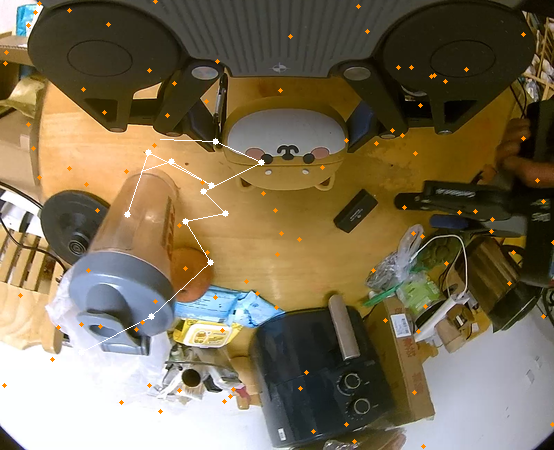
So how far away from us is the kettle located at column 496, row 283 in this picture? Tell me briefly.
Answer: Close to 19.0 inches.
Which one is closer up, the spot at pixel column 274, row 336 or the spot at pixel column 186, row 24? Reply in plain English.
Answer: The spot at pixel column 186, row 24, by the look of it.
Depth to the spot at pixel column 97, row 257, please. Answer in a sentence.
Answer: The camera is 5.8 inches from the spot at pixel column 97, row 257.
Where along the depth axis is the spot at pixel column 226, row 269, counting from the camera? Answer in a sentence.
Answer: It's 16.0 inches away.
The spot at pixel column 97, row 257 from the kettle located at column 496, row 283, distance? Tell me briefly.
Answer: About 30.9 inches.
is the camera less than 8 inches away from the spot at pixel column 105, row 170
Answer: no
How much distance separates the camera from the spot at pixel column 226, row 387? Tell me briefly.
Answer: 15.8 inches, roughly.
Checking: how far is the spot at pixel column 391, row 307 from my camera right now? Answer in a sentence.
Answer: It's about 21.2 inches away.
